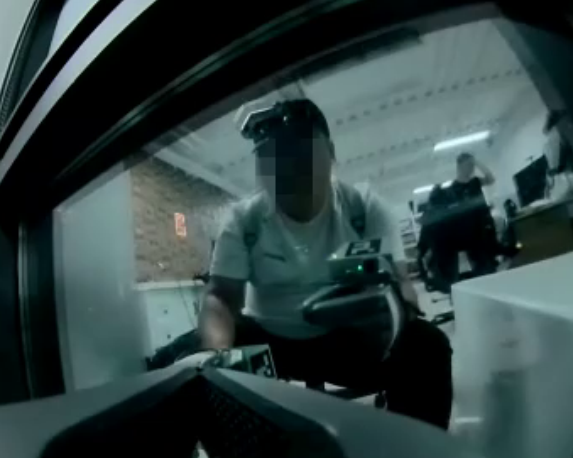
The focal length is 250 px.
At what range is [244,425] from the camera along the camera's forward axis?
7.1 cm

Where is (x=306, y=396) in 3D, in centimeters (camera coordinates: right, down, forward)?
(0.9, 5.3, 7.6)

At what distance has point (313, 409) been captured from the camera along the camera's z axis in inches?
2.58

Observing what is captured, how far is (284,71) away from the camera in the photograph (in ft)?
0.873

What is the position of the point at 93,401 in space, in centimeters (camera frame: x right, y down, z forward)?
(-5.0, 4.9, 4.9)

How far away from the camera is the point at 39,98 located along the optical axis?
22.1cm

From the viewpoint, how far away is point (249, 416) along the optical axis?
0.229ft

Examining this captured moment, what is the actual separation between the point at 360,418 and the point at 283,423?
0.069 feet

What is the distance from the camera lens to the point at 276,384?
8.6cm

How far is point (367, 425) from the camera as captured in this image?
0.059 m

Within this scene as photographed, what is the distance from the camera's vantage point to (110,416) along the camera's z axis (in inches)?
1.83
